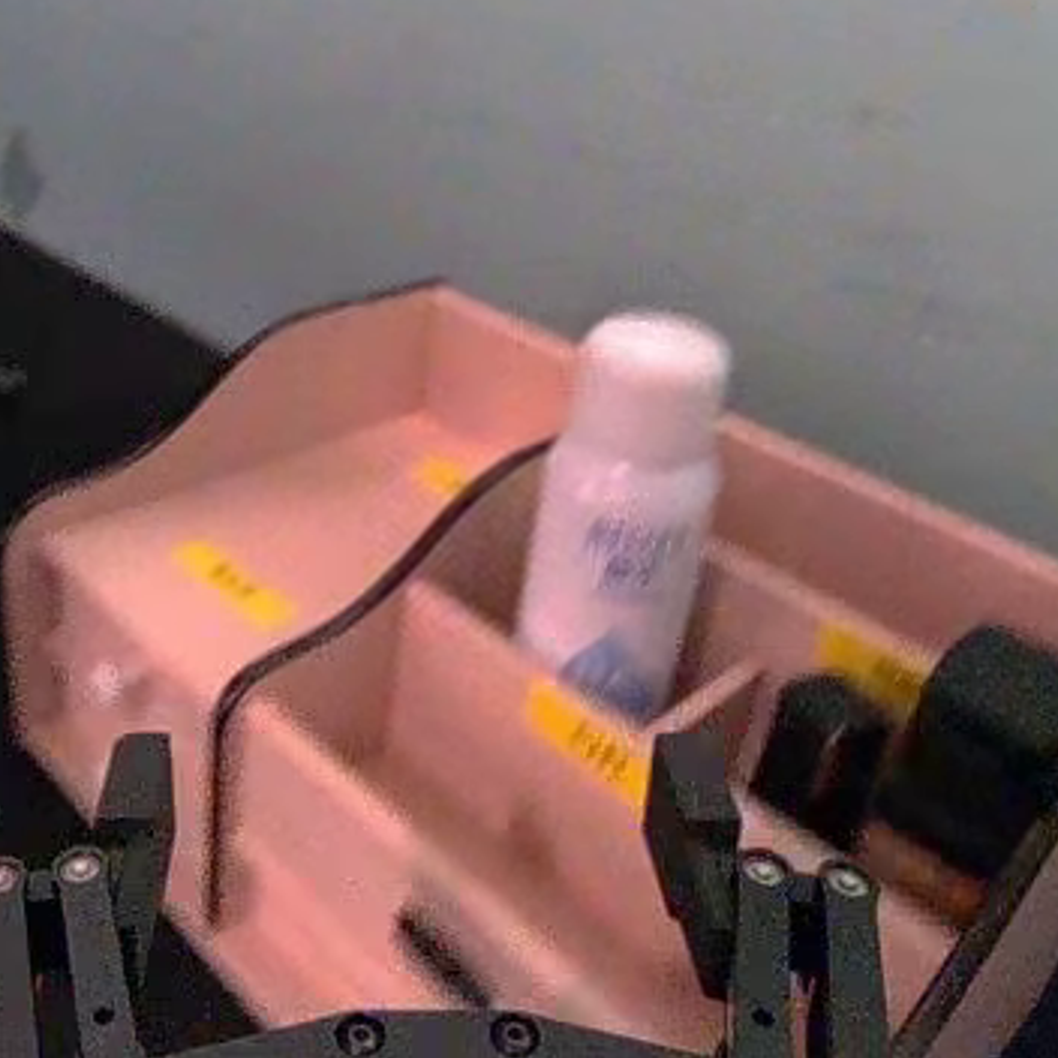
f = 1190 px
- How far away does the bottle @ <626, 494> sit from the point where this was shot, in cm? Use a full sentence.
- From where the picture was taken, the bottle @ <626, 494> is about 28.6 cm away.
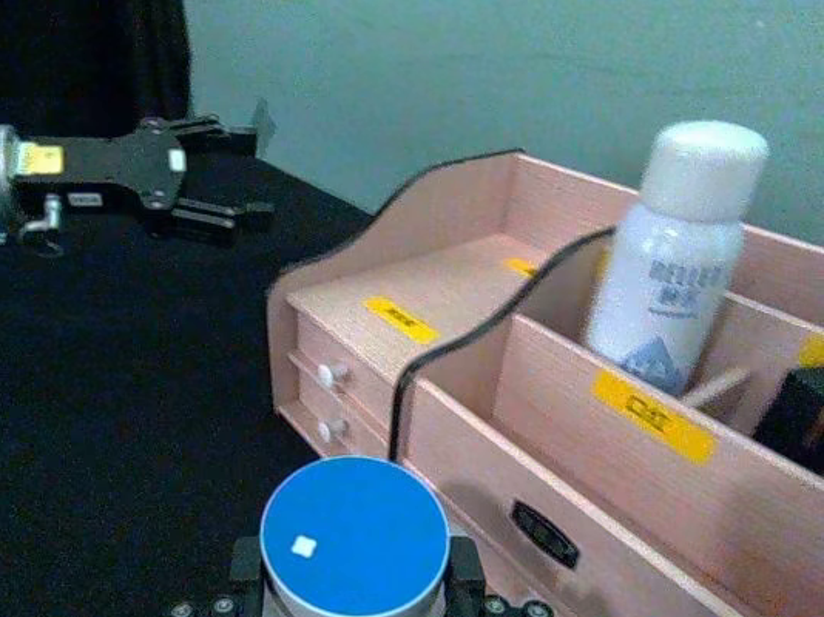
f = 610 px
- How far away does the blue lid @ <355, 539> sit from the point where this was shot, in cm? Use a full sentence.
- From where the picture was taken, the blue lid @ <355, 539> is about 15.0 cm away.
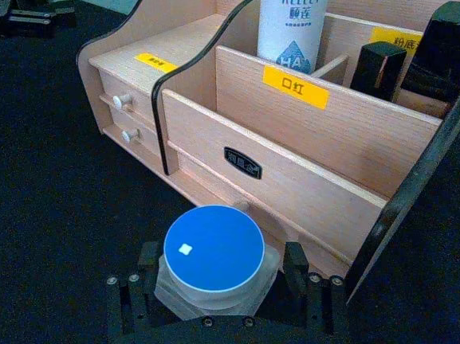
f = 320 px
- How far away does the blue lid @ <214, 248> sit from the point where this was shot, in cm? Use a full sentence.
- From where the picture was taken, the blue lid @ <214, 248> is about 16.6 cm away.
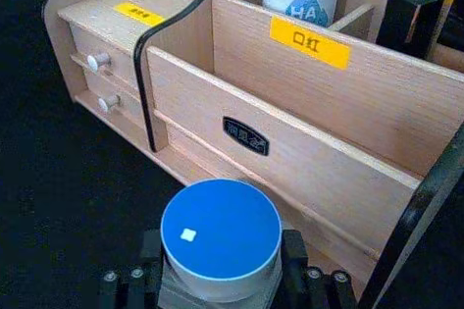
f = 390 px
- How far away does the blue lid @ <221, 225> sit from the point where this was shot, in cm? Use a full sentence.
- From where the picture was taken, the blue lid @ <221, 225> is about 15.2 cm away.
